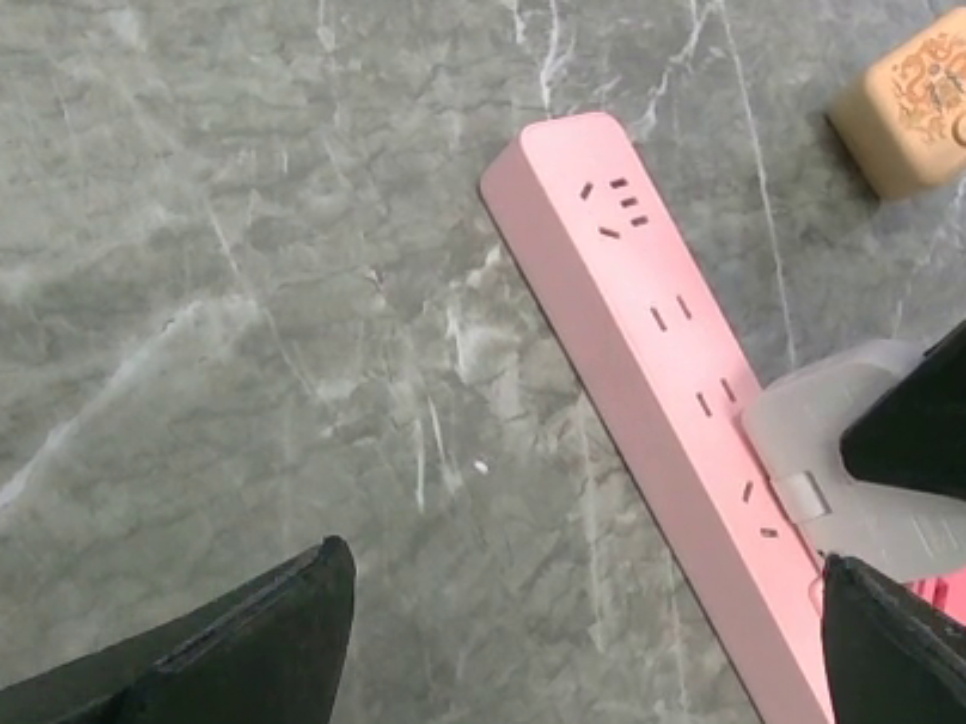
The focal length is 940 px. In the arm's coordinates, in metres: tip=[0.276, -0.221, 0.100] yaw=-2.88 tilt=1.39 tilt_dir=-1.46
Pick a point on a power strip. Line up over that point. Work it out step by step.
Power strip: pixel (572, 201)
Where the gripper would land: (353, 669)
Error right in the picture ≈ 0.031 m
Error up in the picture ≈ 0.129 m
Picture right, in the arm's axes = (cos(yaw), sin(yaw)) = (cos(-2.88), sin(-2.88)) = (-0.966, -0.259)
Picture up, in the arm's axes = (-sin(yaw), cos(yaw)) = (0.259, -0.966)
Move = error right × picture right + error up × picture up = 0.031 × (-0.966, -0.259) + 0.129 × (0.259, -0.966) = (0.003, -0.133) m
Goal = tip + move = (0.276, -0.221) + (0.003, -0.133) = (0.279, -0.354) m
Distance to move = √(0.003² + (-0.133)²) = 0.133 m
Already lined up (within 0.02 m)? 0.133 ≥ 0.02, so no
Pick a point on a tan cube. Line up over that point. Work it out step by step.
Tan cube: pixel (940, 101)
Where the gripper would land: (353, 669)
Error right in the picture ≈ 0.186 m
Error up in the picture ≈ 0.246 m
Picture right, in the arm's axes = (cos(yaw), sin(yaw)) = (cos(-2.88), sin(-2.88)) = (-0.966, -0.259)
Picture up, in the arm's axes = (-sin(yaw), cos(yaw)) = (0.259, -0.966)
Move = error right × picture right + error up × picture up = 0.186 × (-0.966, -0.259) + 0.246 × (0.259, -0.966) = (-0.116, -0.286) m
Goal = tip + move = (0.276, -0.221) + (-0.116, -0.286) = (0.160, -0.507) m
Distance to move = √((-0.116)² + (-0.286)²) = 0.309 m
Already lined up (within 0.02 m)? 0.309 ≥ 0.02, so no
